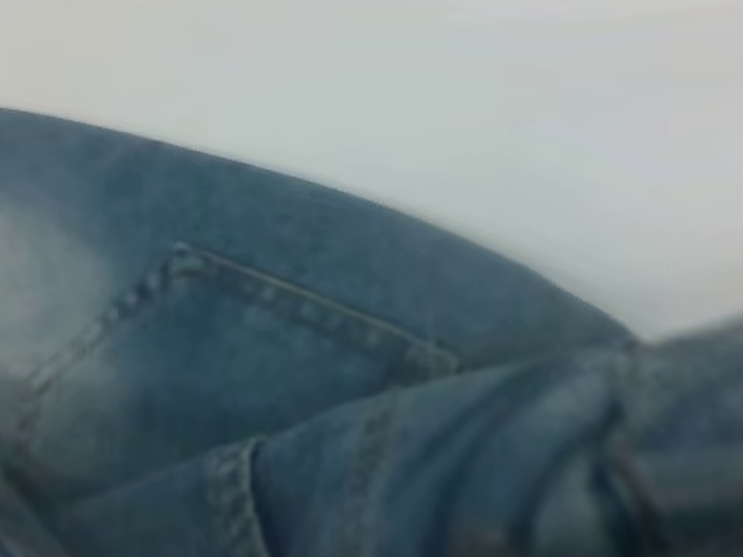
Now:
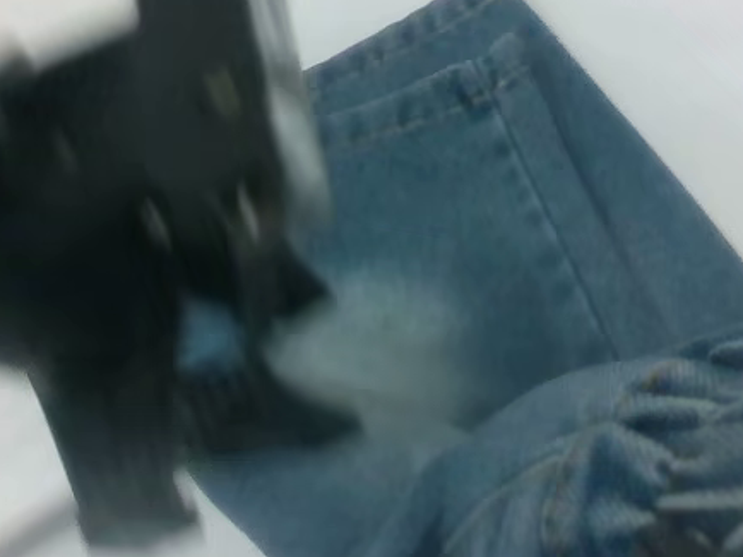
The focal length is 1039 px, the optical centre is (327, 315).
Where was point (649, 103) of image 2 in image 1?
[192, 123]
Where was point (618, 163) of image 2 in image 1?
[173, 200]
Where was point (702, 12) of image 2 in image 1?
[226, 8]
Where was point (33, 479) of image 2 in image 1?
out of view
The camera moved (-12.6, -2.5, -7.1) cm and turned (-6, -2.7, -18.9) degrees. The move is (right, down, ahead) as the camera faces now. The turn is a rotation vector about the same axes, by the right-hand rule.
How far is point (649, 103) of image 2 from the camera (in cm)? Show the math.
Match in image 1: (192, 123)
Lens distortion: small
Corrected for the turn = (192, 123) rotated by (6, 2.7, 18.9) degrees = (327, -16)
Disparity in x = 327 − 649 = -322 px
Pixels from centre = 327 − 327 = 0 px
Depth = (focal length × move right − pixels from centre × move ahead) / disparity = (1039 × (-12.6) − 0 × (-7.1)) / (-322) = (-13091.4 − 0) / (-322) = -13091.4 / (-322) = 40.7 cm
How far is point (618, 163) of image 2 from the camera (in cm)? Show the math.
Match in image 1: (173, 200)
Lens distortion: small
Corrected for the turn = (173, 200) rotated by (6, 2.7, 18.9) degrees = (283, 54)
Disparity in x = 283 − 618 = -335 px
Pixels from centre = 283 − 327 = -44 px
Depth = (focal length × move right − pixels from centre × move ahead) / disparity = (1039 × (-12.6) − (-44) × (-7.1)) / (-335) = (-13091.4 − 312.4) / (-335) = -13403.8 / (-335) = 40.0 cm
